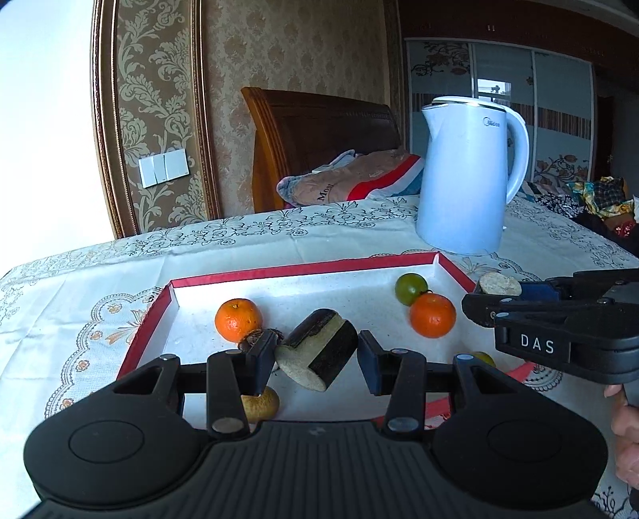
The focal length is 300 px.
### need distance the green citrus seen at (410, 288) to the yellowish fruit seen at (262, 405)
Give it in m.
0.185 m.

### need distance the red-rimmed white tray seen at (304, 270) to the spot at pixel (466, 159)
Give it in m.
0.276 m.

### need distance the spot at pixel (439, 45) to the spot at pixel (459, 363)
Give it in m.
3.934 m.

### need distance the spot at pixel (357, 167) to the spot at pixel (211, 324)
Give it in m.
1.271 m.

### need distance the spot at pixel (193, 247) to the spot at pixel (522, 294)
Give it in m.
0.455 m.

